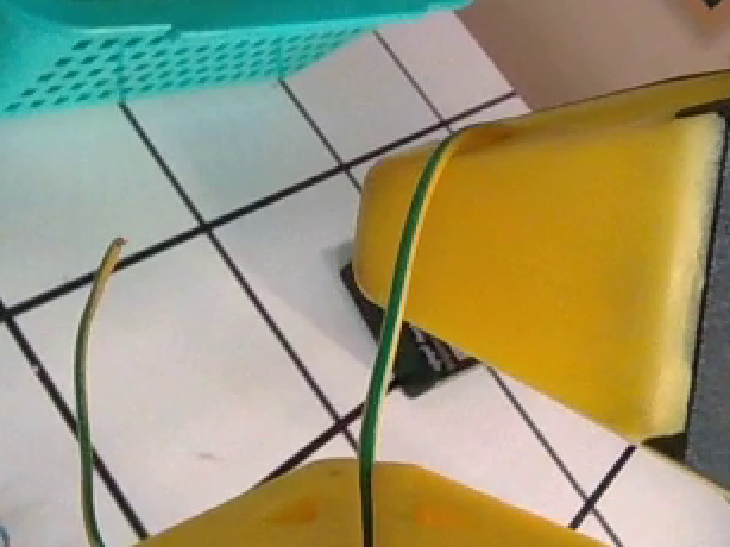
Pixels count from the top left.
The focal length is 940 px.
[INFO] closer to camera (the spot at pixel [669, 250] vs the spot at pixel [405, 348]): the spot at pixel [669, 250]
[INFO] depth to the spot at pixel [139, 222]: 38.1 centimeters
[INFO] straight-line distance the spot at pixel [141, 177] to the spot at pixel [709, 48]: 39.9 centimeters
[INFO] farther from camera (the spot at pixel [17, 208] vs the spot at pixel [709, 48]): the spot at pixel [709, 48]
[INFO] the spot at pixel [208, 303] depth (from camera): 38.3 centimeters
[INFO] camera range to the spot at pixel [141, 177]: 39.4 centimeters
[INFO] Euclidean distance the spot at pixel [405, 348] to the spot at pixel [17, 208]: 17.5 centimeters
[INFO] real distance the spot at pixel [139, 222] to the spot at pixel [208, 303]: 4.3 centimeters
